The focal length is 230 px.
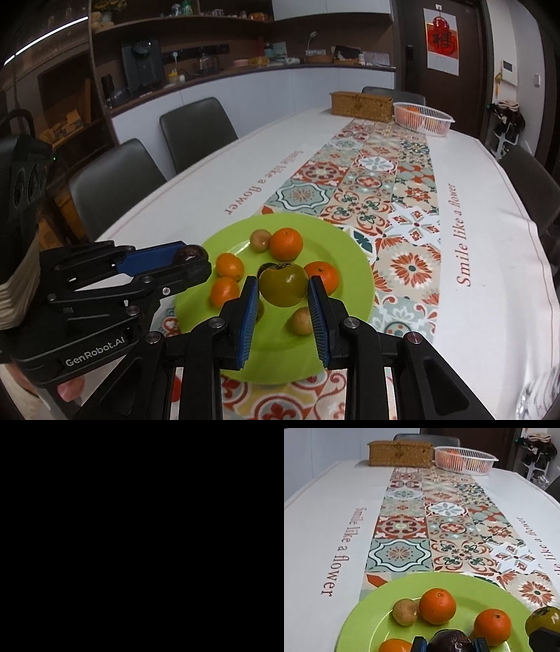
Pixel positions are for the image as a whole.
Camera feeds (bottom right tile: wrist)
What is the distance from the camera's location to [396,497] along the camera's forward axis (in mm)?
568

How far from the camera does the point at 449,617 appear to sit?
22.3 cm

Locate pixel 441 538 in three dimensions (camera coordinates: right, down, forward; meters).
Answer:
(0.034, -0.003, 0.402)

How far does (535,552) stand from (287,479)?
1.497 metres

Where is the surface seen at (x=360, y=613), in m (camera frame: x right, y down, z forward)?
(-0.066, 0.074, 0.222)

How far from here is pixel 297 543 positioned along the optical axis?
0.370 m

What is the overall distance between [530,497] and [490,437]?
1.719 m

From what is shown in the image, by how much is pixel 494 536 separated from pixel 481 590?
189 mm

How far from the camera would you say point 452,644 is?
100 millimetres

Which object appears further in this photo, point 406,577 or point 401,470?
point 401,470

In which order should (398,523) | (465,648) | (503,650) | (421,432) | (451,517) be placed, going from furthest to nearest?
(421,432) → (451,517) → (398,523) → (503,650) → (465,648)

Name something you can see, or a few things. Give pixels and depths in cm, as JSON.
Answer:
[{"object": "green plate", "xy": [365, 630], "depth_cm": 20.7}]

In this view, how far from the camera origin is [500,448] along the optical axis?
2.171 metres

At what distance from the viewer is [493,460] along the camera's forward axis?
846 mm

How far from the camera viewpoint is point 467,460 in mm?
837

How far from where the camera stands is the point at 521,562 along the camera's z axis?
0.356m

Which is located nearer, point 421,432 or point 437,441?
point 437,441

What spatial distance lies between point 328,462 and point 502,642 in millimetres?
1908
